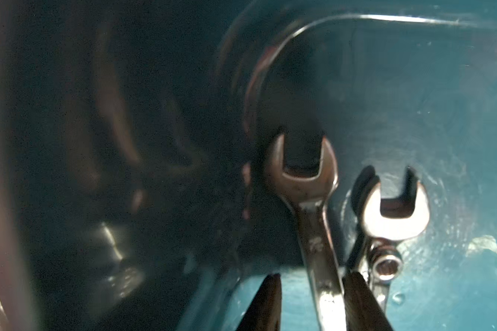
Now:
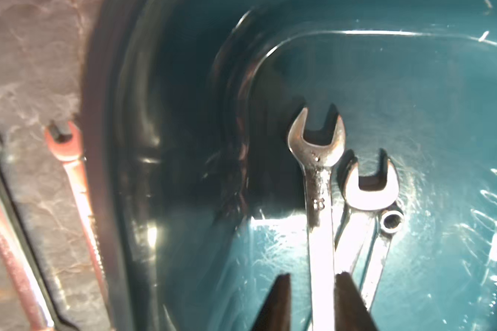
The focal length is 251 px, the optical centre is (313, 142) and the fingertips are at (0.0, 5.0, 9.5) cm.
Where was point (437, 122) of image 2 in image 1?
[489, 139]
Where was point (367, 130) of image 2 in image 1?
[402, 143]
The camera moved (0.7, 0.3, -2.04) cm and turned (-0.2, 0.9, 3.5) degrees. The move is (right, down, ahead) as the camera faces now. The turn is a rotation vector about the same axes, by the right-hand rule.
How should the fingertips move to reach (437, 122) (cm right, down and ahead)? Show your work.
In image 1: (489, 139)
Lens distortion: small
Corrected for the turn = (489, 139) rotated by (0.2, -0.9, -3.5) degrees = (483, 128)
Parallax in x = 483 - 437 = 46 px
Pixels from centre = 483 - 313 = 170 px
Depth = (focal length * move right - pixels from centre * move ahead) / parallax = (251 * 0.7 - 170 * (-2.04)) / 46 = (175.7 - (-346.8)) / 46 = 522.5 / 46 = 11.4 cm
Right of the camera = (x - centre x) * depth / focal length = (437 - 313) * 11.4 / 251 = 5.6 cm
Down from the camera = (y - centre y) * depth / focal length = (122 - 142) * 11.4 / 251 = -0.9 cm
Offset = (right, down, depth) - fingertips = (5.6, -0.9, 11.4) - (0.0, 5.0, 9.5) = (5.6, -5.9, 1.9) cm
Between the fingers? no
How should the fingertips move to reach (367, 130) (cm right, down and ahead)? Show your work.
In image 1: (402, 143)
Lens distortion: small
Corrected for the turn = (402, 143) rotated by (0.2, -0.9, -3.5) degrees = (397, 137)
Parallax in x = 397 - 367 = 30 px
Pixels from centre = 397 - 313 = 84 px
Depth = (focal length * move right - pixels from centre * move ahead) / parallax = (251 * 0.7 - 84 * (-2.04)) / 30 = (175.7 - (-171.36)) / 30 = 347.06 / 30 = 11.6 cm
Right of the camera = (x - centre x) * depth / focal length = (367 - 313) * 11.6 / 251 = 2.5 cm
Down from the camera = (y - centre y) * depth / focal length = (130 - 142) * 11.6 / 251 = -0.6 cm
Offset = (right, down, depth) - fingertips = (2.5, -0.6, 11.6) - (0.0, 5.0, 9.5) = (2.5, -5.6, 2.1) cm
Between the fingers? no
